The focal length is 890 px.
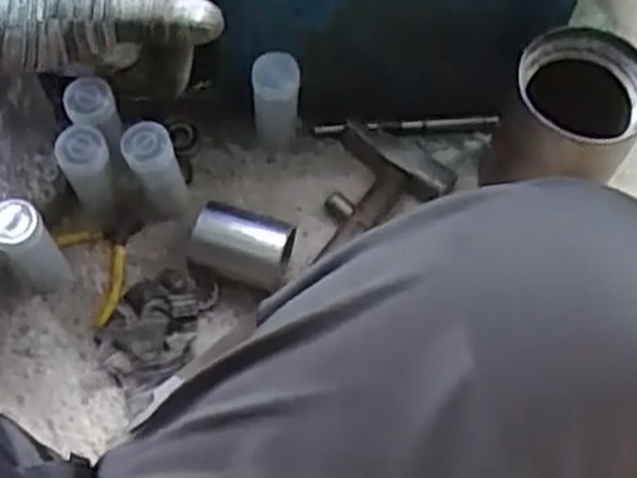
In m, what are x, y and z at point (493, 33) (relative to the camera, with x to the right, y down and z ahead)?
(0.157, -0.185, 0.806)

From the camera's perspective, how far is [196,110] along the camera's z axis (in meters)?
0.904

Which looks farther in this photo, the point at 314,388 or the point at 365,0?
the point at 365,0

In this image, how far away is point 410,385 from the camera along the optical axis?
0.976 feet

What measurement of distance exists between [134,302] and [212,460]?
0.505 meters

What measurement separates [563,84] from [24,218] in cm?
48.1

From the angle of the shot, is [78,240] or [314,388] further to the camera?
[78,240]

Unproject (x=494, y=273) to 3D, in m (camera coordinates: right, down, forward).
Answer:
(0.059, 0.012, 0.301)

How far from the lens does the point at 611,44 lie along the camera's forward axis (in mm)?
772

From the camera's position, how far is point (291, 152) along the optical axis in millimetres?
916

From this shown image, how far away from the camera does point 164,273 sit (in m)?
0.844

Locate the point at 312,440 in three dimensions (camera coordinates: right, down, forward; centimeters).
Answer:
(-0.2, 7.0, 30.9)

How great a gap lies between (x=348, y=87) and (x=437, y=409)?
63.5 cm

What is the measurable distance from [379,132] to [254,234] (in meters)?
0.186

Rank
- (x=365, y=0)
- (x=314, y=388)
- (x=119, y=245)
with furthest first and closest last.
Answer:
1. (x=119, y=245)
2. (x=365, y=0)
3. (x=314, y=388)

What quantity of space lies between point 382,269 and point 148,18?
19.4 cm

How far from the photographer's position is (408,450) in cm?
29.1

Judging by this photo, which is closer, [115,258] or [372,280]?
[372,280]

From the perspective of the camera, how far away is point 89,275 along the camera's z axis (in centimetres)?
85.5

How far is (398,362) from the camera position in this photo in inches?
11.91

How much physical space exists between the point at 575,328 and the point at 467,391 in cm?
4.0

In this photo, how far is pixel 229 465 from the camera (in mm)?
333

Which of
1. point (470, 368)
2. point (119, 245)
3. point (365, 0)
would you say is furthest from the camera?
point (119, 245)
